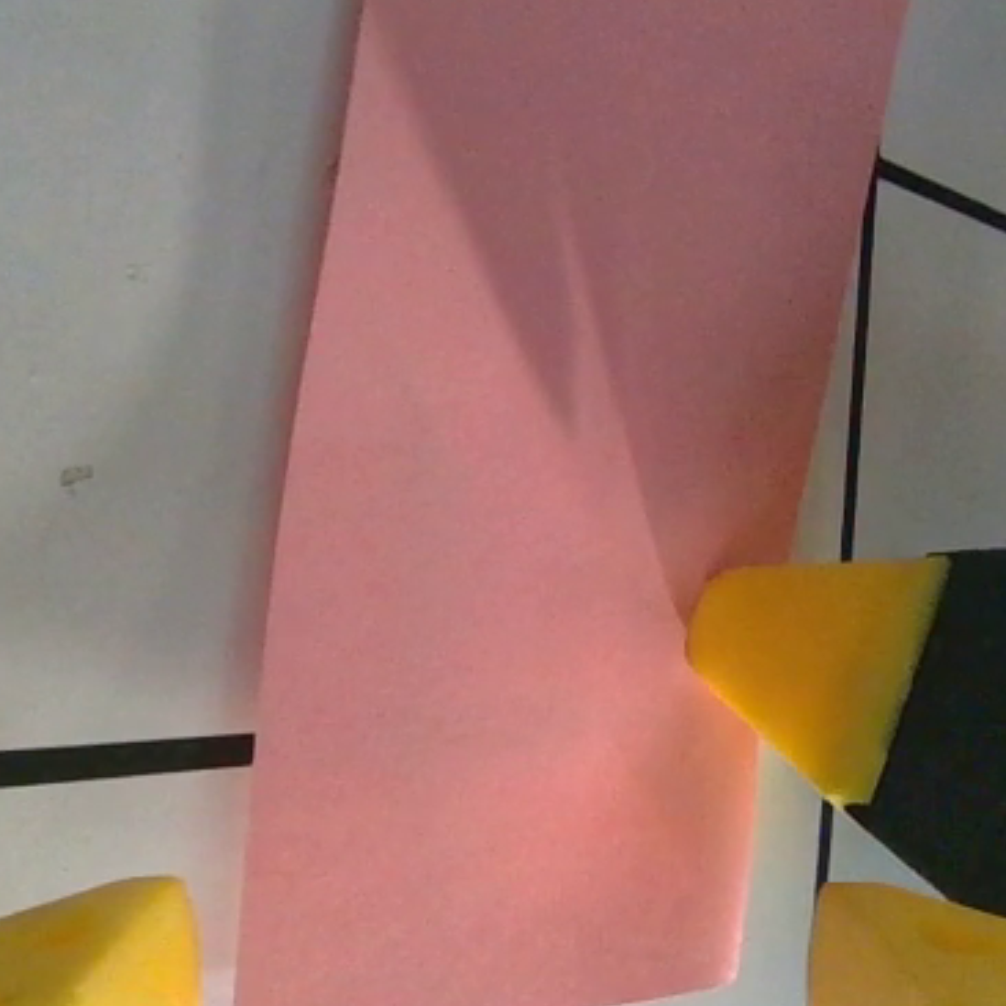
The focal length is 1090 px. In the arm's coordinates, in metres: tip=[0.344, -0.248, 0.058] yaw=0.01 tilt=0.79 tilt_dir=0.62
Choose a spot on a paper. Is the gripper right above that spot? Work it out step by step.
Paper: at (545, 479)
Where the gripper would land: (244, 809)
Offset right in the image ≈ 0.047 m
Offset up in the image ≈ 0.040 m
Image right, in the arm's axes = (cos(yaw), sin(yaw)) = (cos(0.01), sin(0.01)) = (1.000, 0.010)
Image up, in the arm's axes = (-sin(yaw), cos(yaw)) = (-0.010, 1.000)
Move = offset right × image right + offset up × image up = 0.047 × (1.000, 0.010) + 0.040 × (-0.010, 1.000) = (0.047, 0.040) m
Goal = tip + move = (0.344, -0.248) + (0.047, 0.040) = (0.391, -0.208) m
Distance to move = √(0.047² + 0.040²) = 0.062 m
Lined up (within 0.02 m)? 0.062 ≥ 0.02, so no
